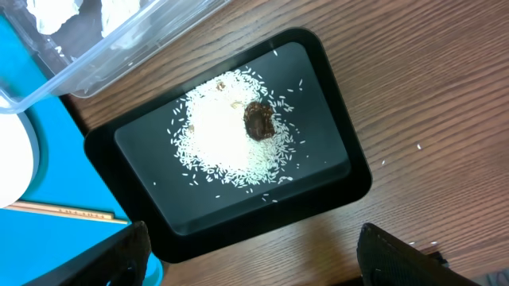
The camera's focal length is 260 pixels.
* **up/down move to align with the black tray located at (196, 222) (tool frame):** 17 cm down.
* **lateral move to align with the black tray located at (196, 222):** 8 cm to the left.
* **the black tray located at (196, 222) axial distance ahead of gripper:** 20 cm.
